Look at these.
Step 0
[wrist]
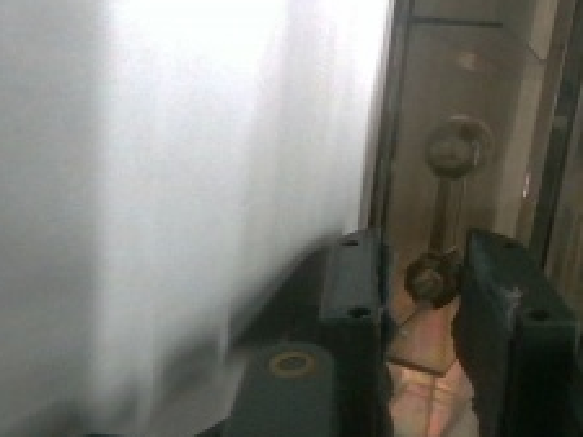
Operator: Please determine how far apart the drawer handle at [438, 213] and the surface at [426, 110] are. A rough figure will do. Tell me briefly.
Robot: I'd say 18 mm.
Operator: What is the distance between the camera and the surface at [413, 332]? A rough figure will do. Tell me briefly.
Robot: Approximately 98 mm.
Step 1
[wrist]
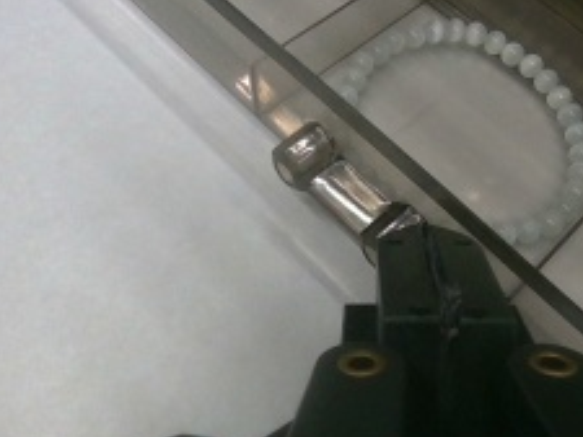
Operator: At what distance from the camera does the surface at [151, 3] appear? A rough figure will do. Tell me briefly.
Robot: Depth: 158 mm.
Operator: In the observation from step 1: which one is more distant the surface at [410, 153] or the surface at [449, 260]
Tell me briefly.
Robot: The surface at [410, 153] is deeper.
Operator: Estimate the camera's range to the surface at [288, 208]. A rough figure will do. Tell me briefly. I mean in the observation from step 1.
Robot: About 128 mm from the camera.
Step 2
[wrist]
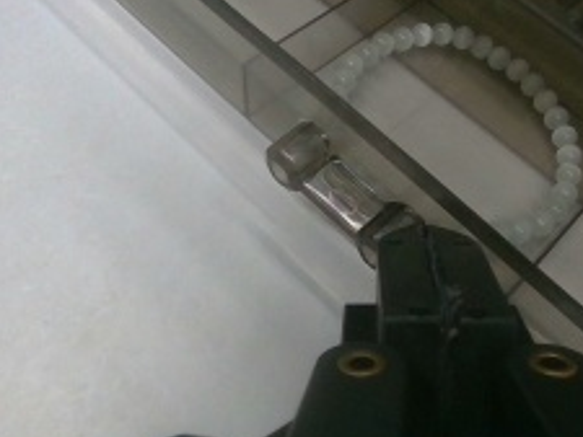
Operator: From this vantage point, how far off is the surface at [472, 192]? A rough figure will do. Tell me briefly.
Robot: It's roughly 134 mm from the lens.
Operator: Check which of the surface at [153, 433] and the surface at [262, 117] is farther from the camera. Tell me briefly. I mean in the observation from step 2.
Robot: The more distant is the surface at [262, 117].
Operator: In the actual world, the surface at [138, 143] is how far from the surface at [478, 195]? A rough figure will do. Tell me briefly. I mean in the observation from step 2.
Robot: That's roughly 81 mm.
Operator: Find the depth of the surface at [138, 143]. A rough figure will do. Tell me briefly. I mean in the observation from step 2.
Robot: 138 mm.
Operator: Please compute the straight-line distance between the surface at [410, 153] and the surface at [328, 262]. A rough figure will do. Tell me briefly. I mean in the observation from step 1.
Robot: Somewhere around 35 mm.
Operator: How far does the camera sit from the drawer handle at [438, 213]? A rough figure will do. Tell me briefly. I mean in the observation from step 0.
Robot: Estimated at 96 mm.
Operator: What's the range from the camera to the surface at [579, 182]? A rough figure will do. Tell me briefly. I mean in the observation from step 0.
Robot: Roughly 85 mm.
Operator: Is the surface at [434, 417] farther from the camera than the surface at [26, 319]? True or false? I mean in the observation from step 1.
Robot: False
